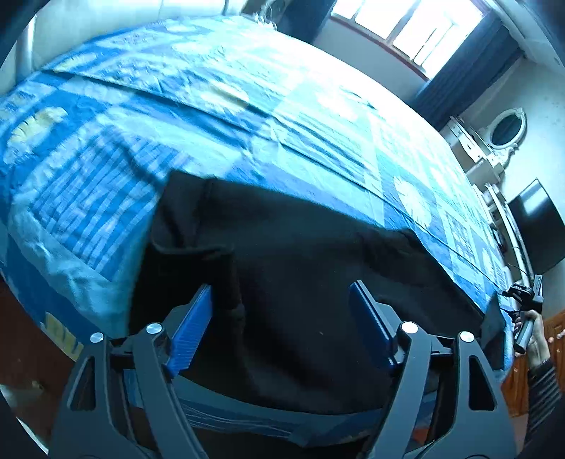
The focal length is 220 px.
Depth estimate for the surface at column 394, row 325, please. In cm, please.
7.6 cm.
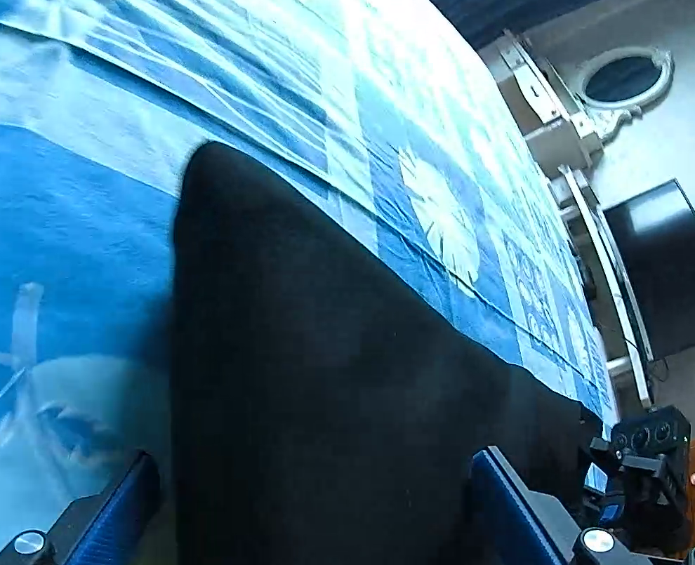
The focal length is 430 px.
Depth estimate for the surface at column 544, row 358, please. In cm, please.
44.9 cm.
